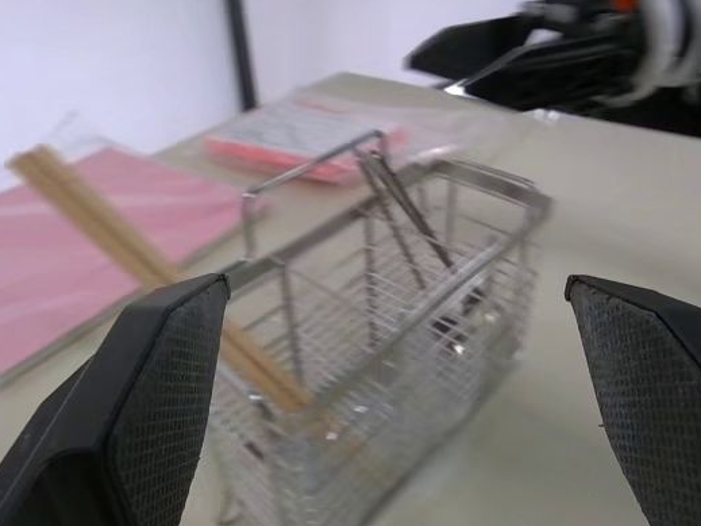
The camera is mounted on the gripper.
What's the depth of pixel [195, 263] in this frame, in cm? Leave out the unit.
48.6
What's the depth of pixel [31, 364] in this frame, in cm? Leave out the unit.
40.5
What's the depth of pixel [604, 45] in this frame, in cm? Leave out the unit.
25.6
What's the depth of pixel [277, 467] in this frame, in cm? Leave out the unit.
21.2
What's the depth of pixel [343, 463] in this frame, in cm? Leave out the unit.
28.9
